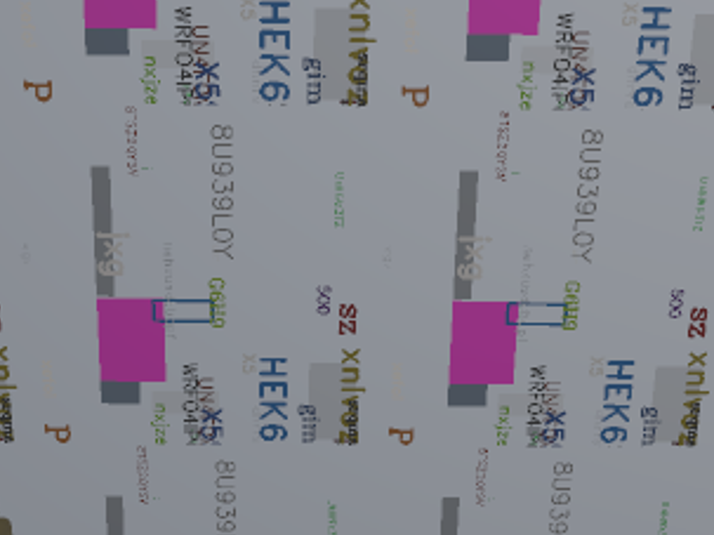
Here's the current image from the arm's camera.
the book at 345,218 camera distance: 238 mm
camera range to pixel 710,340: 250 mm
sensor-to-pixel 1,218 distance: 235 mm
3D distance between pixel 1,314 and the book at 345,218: 75 mm
